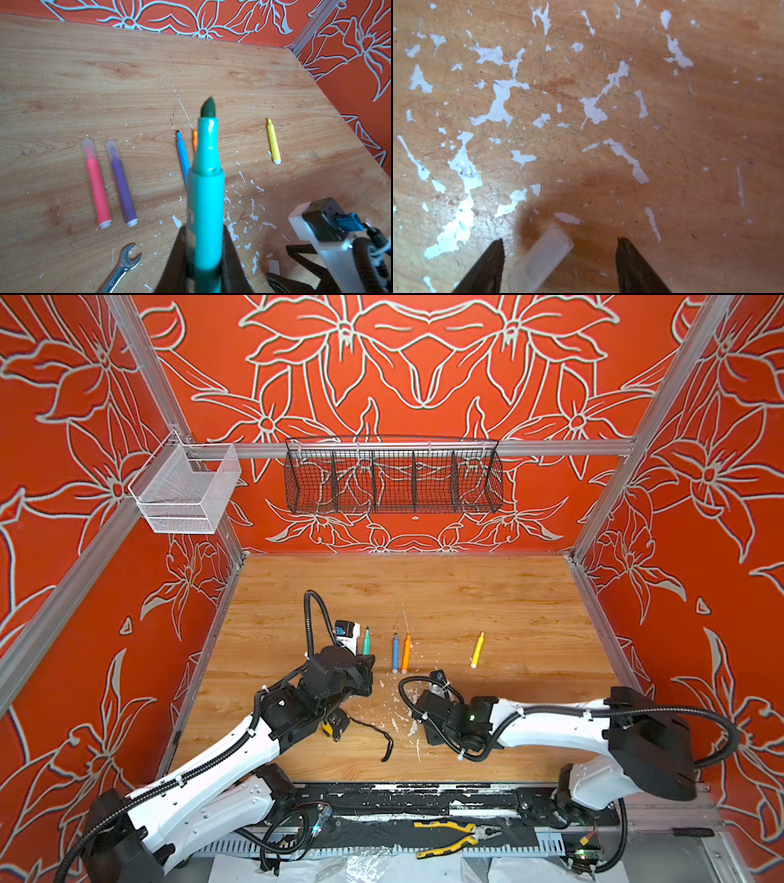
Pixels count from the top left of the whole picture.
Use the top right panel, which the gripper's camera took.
how much sideways and how much vertical for the gripper to target the pen cap at pixel (539, 263)
I need it in inches.
left 0.4 inches, then down 0.6 inches
Compute the depth of the pen cap at pixel (539, 263) in camera coordinates. I need it in inches.
4.1 inches
